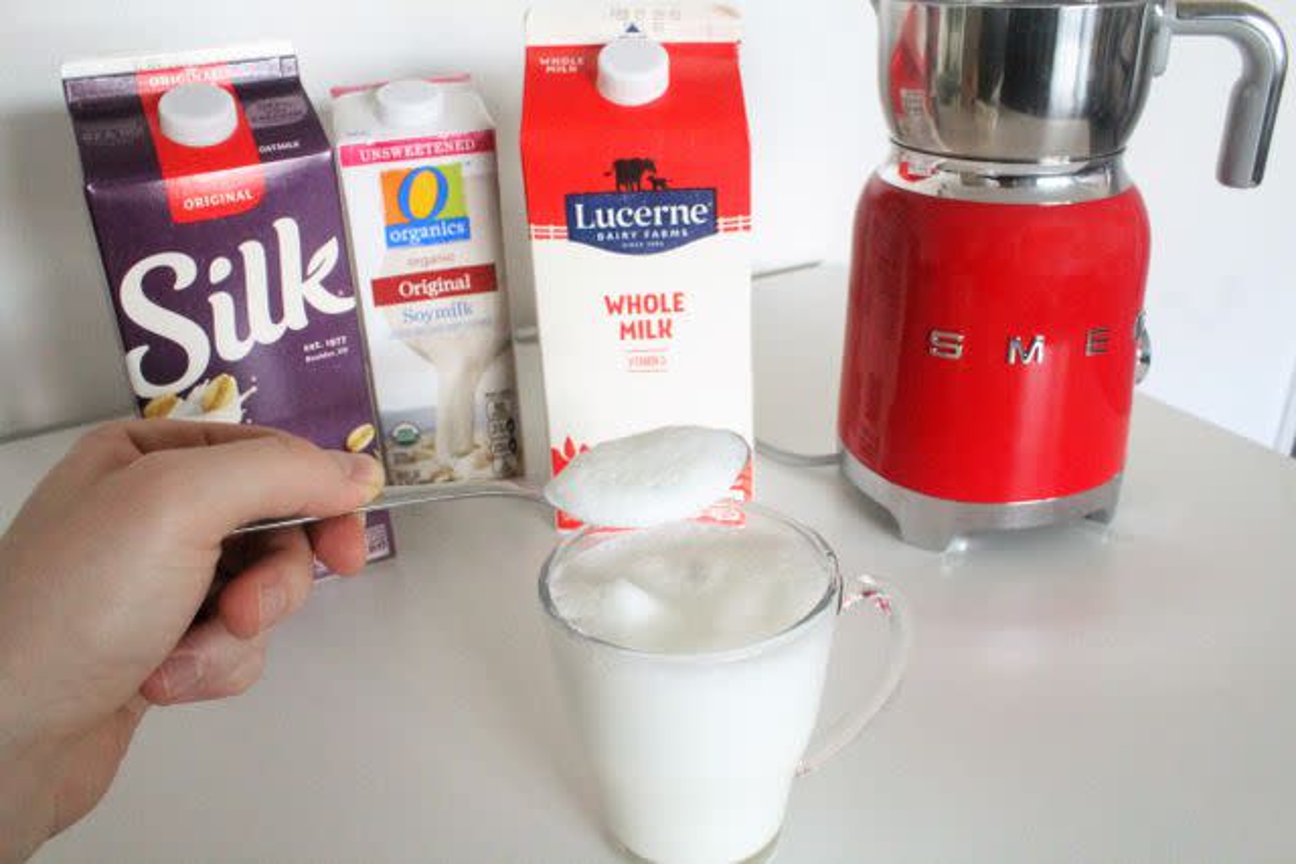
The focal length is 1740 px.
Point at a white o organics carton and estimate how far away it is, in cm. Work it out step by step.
Pixel: (430, 274)
Edge pixels: (406, 83), (458, 476)
Size in the image = √((458 − 406)² + (476 − 83)²) = 396 px
Physical size ≈ 18.5 cm
Depth = focal length × physical size ÷ size in the image = 1740 × 18.5 ÷ 396 = 81.3 cm
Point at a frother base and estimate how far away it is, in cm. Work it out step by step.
Pixel: (975, 516)
Edge pixels: (847, 476), (1114, 514)
Size in the image = √((1114 − 847)² + (514 − 476)²) = 270 px
Physical size ≈ 12.6 cm
Depth = focal length × physical size ÷ size in the image = 1740 × 12.6 ÷ 270 = 81.2 cm
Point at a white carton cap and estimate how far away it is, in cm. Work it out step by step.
Pixel: (197, 114)
Edge pixels: (158, 112), (237, 118)
Size in the image = √((237 − 158)² + (118 − 112)²) = 79 px
Physical size ≈ 3.4 cm
Depth = focal length × physical size ÷ size in the image = 1740 × 3.4 ÷ 79 = 74.9 cm
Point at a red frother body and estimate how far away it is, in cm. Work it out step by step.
Pixel: (993, 344)
Edge pixels: (916, 490), (1070, 203)
Size in the image = √((1070 − 916)² + (490 − 203)²) = 326 px
Physical size ≈ 14.7 cm
Depth = focal length × physical size ÷ size in the image = 1740 × 14.7 ÷ 326 = 78.5 cm
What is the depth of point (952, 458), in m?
0.80
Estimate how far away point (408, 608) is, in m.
0.80
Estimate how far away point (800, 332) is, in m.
1.07
